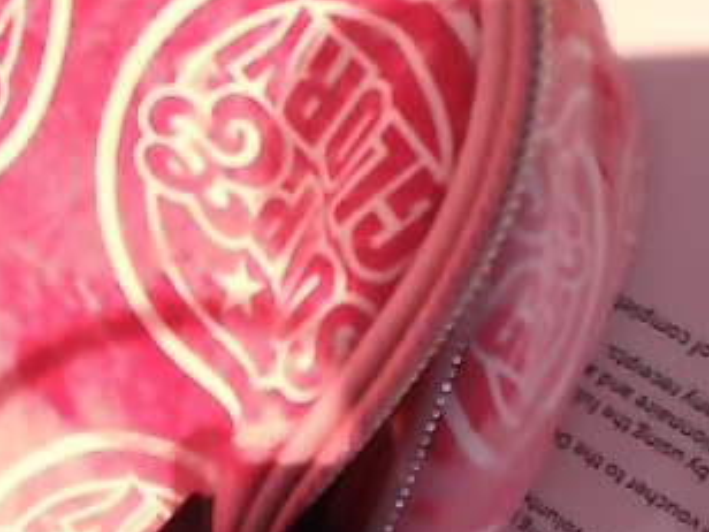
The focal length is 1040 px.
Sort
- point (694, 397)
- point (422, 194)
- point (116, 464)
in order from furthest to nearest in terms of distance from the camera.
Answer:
point (694, 397), point (116, 464), point (422, 194)

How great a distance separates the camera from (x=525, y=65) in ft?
0.370

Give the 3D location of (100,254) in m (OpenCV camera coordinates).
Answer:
(-0.034, -0.002, 0.138)

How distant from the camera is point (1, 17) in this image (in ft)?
0.474

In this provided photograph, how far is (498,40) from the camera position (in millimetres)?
112

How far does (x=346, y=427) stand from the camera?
0.112 meters

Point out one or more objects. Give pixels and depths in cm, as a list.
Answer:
- zipper [489,236]: 11.2 cm
- lid [270,514]: 11.4 cm

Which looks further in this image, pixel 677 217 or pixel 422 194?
pixel 677 217

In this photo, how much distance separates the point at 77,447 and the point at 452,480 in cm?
5.2

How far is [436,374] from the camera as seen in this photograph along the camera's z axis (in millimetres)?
115

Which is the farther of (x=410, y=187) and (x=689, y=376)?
(x=689, y=376)

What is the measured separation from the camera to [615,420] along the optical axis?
0.184 meters

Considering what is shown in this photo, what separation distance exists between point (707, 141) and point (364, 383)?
93mm

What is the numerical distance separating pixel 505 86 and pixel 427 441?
1.53 inches

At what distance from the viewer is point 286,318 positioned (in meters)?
0.122

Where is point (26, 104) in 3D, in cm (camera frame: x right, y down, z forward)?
(-4.6, -2.3, 14.3)

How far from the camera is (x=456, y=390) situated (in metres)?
0.117
